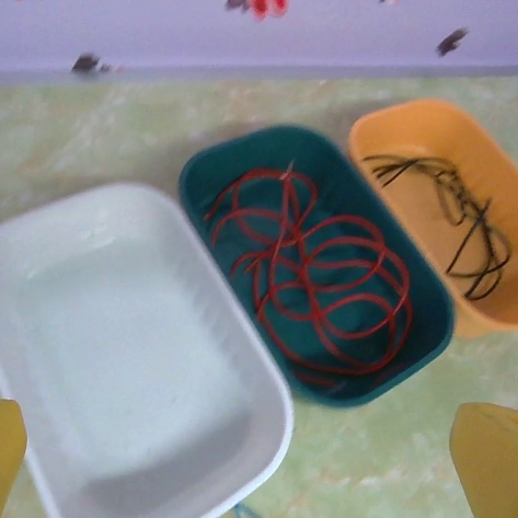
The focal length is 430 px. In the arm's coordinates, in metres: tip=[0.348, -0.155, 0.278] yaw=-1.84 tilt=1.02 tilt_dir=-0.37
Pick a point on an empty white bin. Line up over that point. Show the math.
Empty white bin: at (3, 274)
Spot straight below the gripper: (175, 466)
Offset right in the picture ≈ -0.143 m
Offset up in the picture ≈ 0.126 m
Picture right, in the arm's axes = (cos(yaw), sin(yaw)) = (cos(-1.84), sin(-1.84)) = (-0.266, -0.964)
Picture up, in the arm's axes = (-sin(yaw), cos(yaw)) = (0.964, -0.266)
Move = offset right × picture right + offset up × picture up = -0.143 × (-0.266, -0.964) + 0.126 × (0.964, -0.266) = (0.160, 0.104) m
New position = tip + move = (0.348, -0.155) + (0.160, 0.104) = (0.508, -0.051) m
Length of the move = √(0.160² + 0.104²) = 0.191 m
Lined up already (within 0.02 m)? 0.191 ≥ 0.02, so no
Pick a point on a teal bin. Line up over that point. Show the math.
Teal bin: at (435, 340)
Spot straight below the gripper: (175, 466)
Offset right in the picture ≈ 0.197 m
Offset up in the picture ≈ 0.095 m
Picture right, in the arm's axes = (cos(yaw), sin(yaw)) = (cos(-1.84), sin(-1.84)) = (-0.266, -0.964)
Picture up, in the arm's axes = (-sin(yaw), cos(yaw)) = (0.964, -0.266)
Move = offset right × picture right + offset up × picture up = 0.197 × (-0.266, -0.964) + 0.095 × (0.964, -0.266) = (0.039, -0.215) m
New position = tip + move = (0.348, -0.155) + (0.039, -0.215) = (0.387, -0.370) m
Length of the move = √(0.039² + (-0.215)²) = 0.219 m
Lined up already (within 0.02 m)? 0.219 ≥ 0.02, so no
